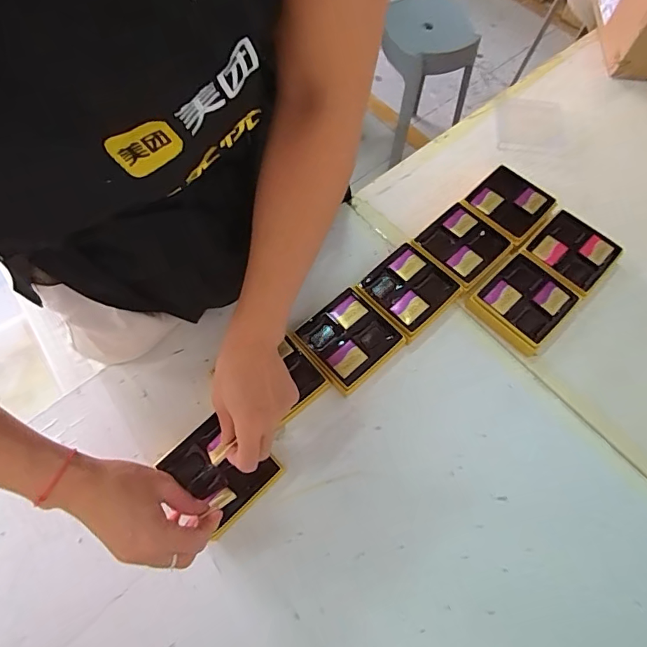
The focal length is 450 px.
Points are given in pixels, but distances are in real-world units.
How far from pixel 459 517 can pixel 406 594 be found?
93mm

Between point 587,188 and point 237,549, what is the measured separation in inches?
25.85

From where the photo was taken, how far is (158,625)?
17.29 inches

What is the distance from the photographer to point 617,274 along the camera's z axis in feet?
2.078

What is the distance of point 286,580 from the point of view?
0.456m

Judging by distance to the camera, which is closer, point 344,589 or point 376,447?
point 344,589

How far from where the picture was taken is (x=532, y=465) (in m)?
0.501

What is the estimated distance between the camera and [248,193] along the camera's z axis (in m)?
0.374

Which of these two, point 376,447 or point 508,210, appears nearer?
point 376,447

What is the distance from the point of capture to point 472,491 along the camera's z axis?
0.492m

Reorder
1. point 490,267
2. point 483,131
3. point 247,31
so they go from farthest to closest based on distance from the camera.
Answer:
1. point 483,131
2. point 490,267
3. point 247,31

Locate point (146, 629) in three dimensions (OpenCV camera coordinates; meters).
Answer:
(-0.171, 0.296, 0.439)

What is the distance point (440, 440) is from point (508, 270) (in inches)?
9.36

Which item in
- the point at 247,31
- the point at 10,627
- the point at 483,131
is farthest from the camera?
the point at 483,131

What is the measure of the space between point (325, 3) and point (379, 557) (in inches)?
18.53

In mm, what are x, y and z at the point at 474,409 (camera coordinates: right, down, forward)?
(174, 100, 522)

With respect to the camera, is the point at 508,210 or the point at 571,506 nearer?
the point at 571,506

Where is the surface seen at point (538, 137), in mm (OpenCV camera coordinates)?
(343, -296, 722)

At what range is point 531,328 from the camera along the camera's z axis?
54.3cm

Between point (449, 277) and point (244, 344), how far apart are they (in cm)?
30.3

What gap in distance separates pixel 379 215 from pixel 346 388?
0.892 feet

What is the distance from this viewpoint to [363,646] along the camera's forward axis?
1.428ft

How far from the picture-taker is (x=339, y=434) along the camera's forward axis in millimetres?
514
